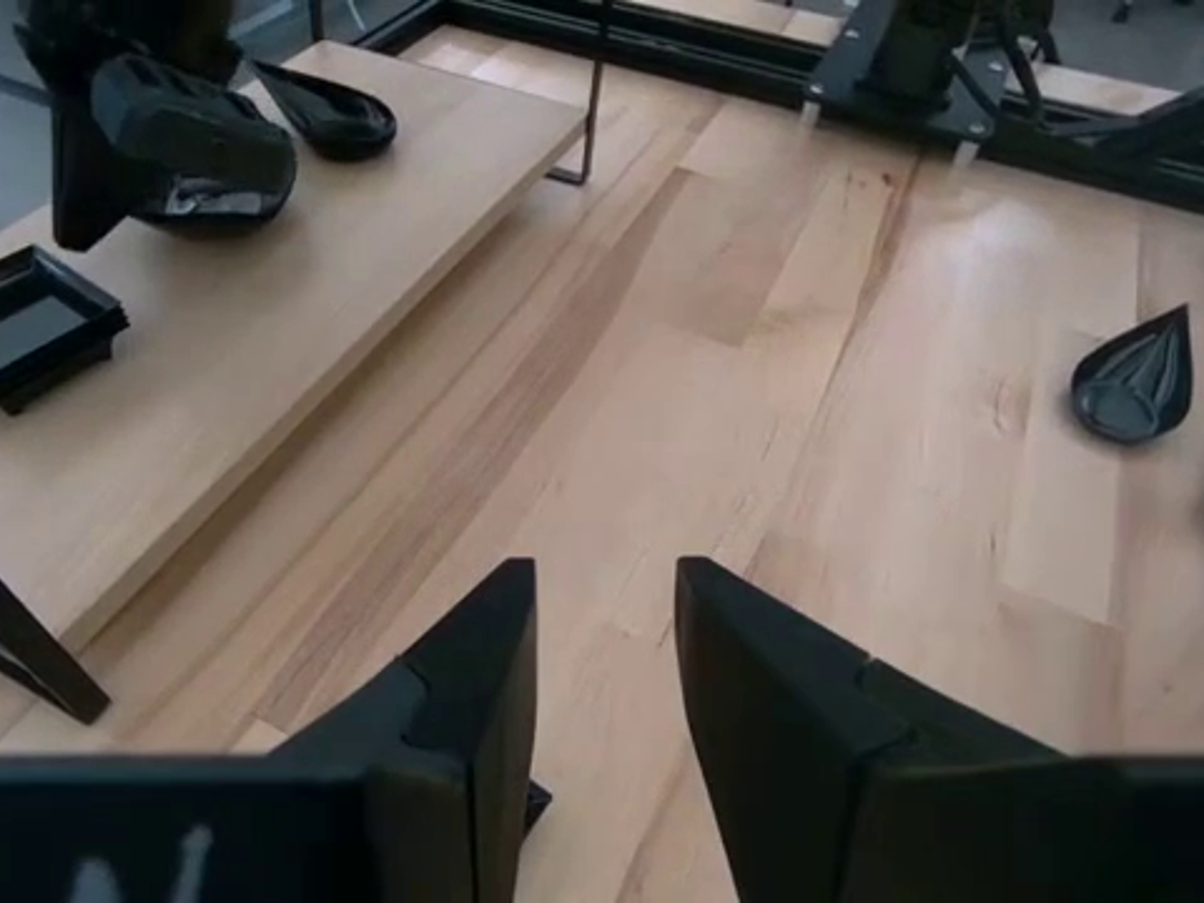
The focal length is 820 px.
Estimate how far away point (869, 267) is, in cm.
46.6
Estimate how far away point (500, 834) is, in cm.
7.3
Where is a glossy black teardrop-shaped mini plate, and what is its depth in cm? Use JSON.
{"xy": [1137, 372], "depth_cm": 39.2}
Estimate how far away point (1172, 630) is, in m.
0.318
